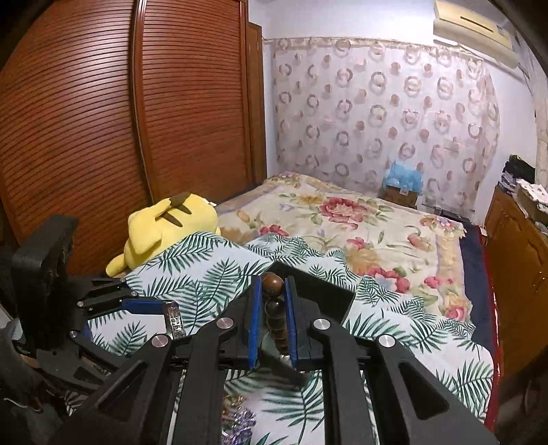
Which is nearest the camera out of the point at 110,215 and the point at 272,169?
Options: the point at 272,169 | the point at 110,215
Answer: the point at 110,215
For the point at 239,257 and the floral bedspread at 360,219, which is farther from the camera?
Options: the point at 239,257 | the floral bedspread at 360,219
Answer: the floral bedspread at 360,219
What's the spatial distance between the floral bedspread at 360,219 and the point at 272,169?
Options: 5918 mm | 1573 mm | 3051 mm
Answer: 1573 mm
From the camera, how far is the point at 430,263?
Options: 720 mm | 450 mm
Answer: 720 mm
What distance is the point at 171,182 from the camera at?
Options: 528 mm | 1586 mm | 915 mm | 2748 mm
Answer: 915 mm
